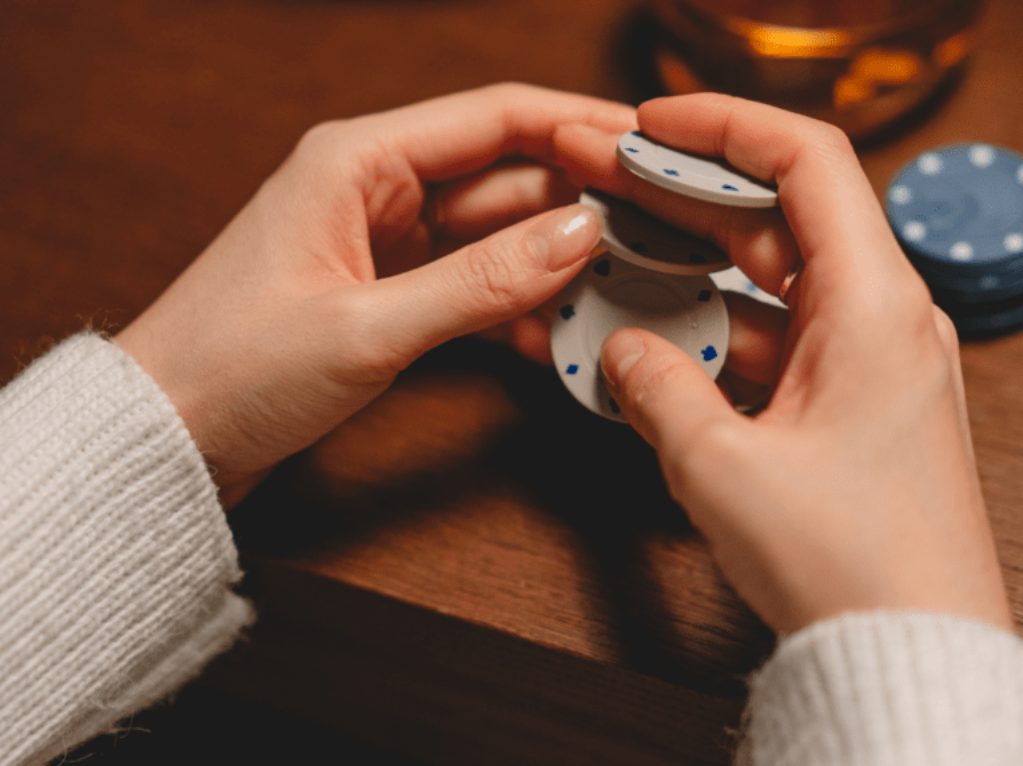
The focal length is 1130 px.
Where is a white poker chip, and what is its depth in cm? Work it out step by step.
Location: (633, 308)
Opposite edges: (550, 340), (724, 302)
Size in the image = √((724 - 550)² + (340 - 302)²) = 178 px
Physical size ≈ 3.9 cm
Distance = focal length · physical size / size in the image = 1130 · 3.9 / 178 = 24.8 cm
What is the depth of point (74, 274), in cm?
29.3
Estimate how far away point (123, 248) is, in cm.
29.7
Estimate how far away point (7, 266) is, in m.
0.295
